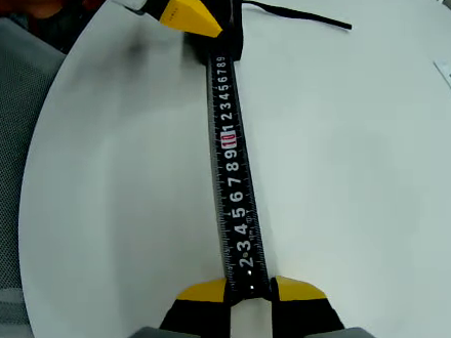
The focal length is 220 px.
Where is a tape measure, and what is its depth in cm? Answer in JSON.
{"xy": [242, 248], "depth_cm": 11.4}
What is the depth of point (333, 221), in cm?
13.6
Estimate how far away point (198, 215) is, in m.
0.14
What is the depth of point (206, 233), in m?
0.14
